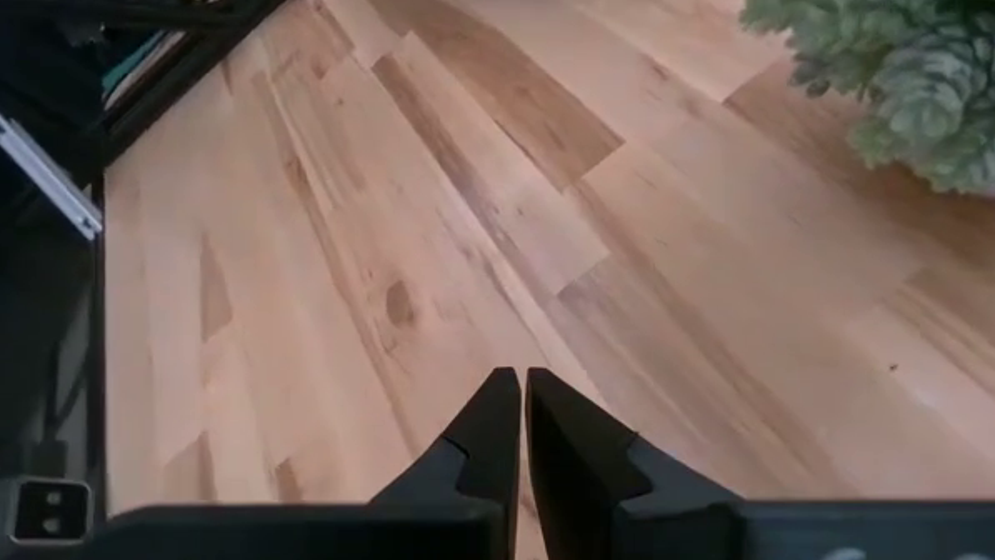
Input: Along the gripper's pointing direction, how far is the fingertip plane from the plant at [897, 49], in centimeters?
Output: Looks like 5.7 cm.
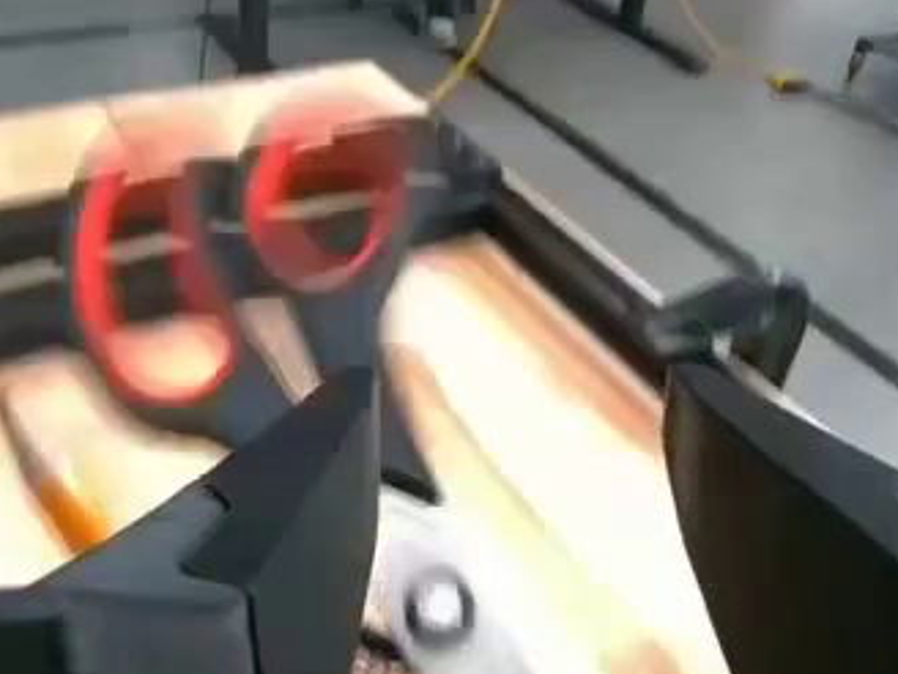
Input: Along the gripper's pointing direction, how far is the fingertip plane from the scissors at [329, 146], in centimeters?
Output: Looks like 31.4 cm.
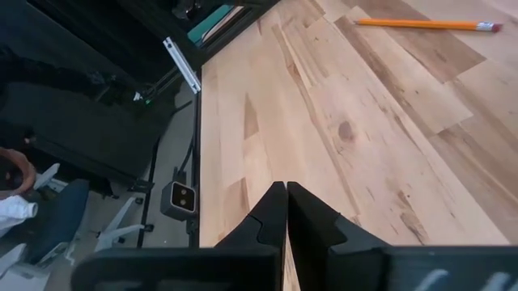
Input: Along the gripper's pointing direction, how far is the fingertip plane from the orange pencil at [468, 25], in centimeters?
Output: Looks like 21.7 cm.
